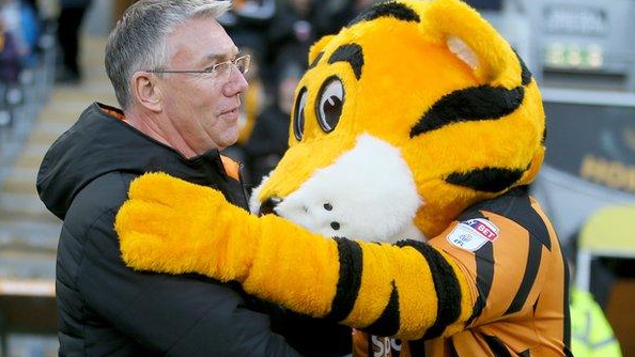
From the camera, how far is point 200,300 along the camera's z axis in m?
2.43

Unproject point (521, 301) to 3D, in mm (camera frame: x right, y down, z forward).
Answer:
(506, 307, 2693)

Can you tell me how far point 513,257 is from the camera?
2.66 meters

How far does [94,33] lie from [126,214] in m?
10.9

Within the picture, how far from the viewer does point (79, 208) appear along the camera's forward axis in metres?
2.52

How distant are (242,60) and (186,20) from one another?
0.81ft

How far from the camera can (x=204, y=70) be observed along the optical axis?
270 cm

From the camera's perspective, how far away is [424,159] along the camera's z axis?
2.71 metres

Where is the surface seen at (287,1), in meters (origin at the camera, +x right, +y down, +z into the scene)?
(-0.29, -1.69, 10.33)

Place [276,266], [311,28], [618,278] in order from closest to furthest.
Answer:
[276,266]
[618,278]
[311,28]

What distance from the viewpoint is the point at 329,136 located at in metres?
2.83

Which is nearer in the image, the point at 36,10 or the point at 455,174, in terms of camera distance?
the point at 455,174

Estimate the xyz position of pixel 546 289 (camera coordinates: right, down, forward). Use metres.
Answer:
(0.60, 0.29, 2.83)

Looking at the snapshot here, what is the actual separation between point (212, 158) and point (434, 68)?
2.00ft

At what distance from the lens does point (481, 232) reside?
2.66 metres

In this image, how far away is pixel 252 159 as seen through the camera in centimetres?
769

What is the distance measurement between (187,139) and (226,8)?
36 centimetres

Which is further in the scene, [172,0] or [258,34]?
[258,34]

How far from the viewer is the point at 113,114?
276cm

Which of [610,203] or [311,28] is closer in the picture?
[610,203]

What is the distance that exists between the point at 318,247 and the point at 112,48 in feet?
2.47

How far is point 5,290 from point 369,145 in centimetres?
397

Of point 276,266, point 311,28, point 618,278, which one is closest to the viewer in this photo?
point 276,266
